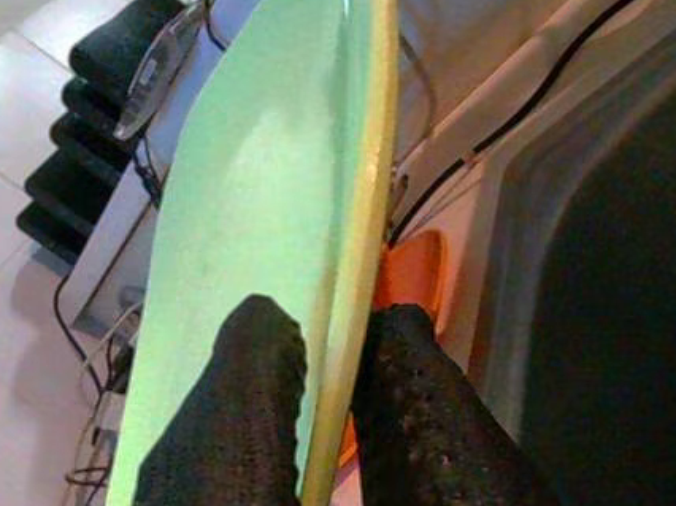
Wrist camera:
(1) Which is nearest the camera out of pixel <646, 26> and pixel <189, 210>?
Solution: pixel <189, 210>
(2) How far away does pixel <427, 502> sit from the point where this was shot in meters?
Solution: 0.065
(3) Between pixel <70, 300> and pixel <595, 140>, which is further from where the shot was taken?
Solution: pixel <70, 300>
(4) From where this photo was taken, how far away is pixel <414, 172> in meters?
Solution: 0.549
(5) From the camera, how far is pixel <478, 208> in meters?
Solution: 0.449
